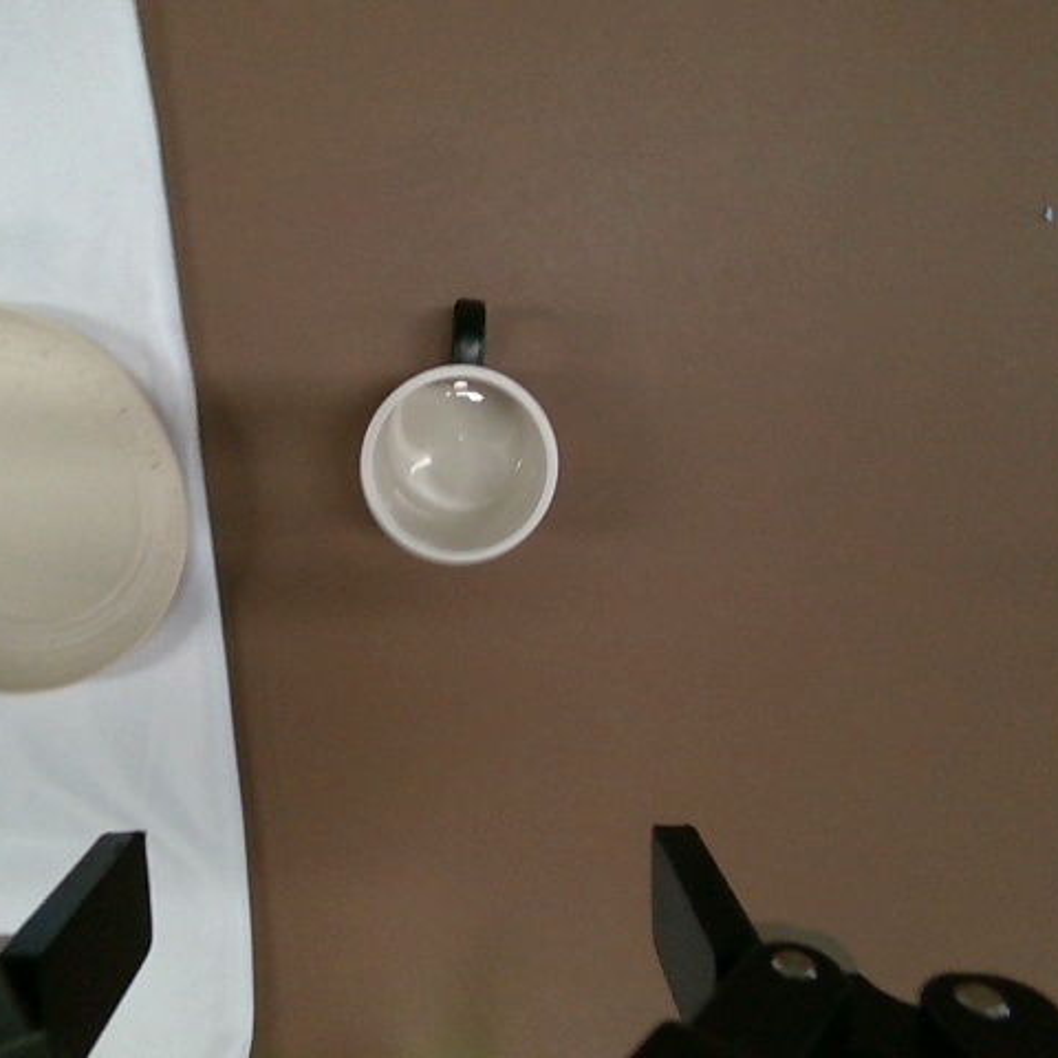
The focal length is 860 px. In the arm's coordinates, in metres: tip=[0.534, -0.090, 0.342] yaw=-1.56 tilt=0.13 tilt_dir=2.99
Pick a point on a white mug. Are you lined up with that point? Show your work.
White mug: at (459, 466)
Going straight down, the gripper lands at: (445, 488)
Gap right in the picture ~ 0.008 m
Gap up in the picture ~ 0.013 m
Picture right, in the arm's axes = (cos(yaw), sin(yaw)) = (cos(-1.56), sin(-1.56)) = (0.011, -1.000)
Picture up, in the arm's axes = (-sin(yaw), cos(yaw)) = (1.000, 0.011)
Move = gap right * picture right + gap up * picture up = 0.008 * (0.011, -1.000) + 0.013 * (1.000, 0.011) = (0.013, -0.008) m
Target = tip + move = (0.534, -0.090) + (0.013, -0.008) = (0.547, -0.098) m
Distance to move = sqrt(0.013**2 + (-0.008)**2) = 0.015 m
Lined up (within 0.02 m)? 0.015 < 0.02, so yes
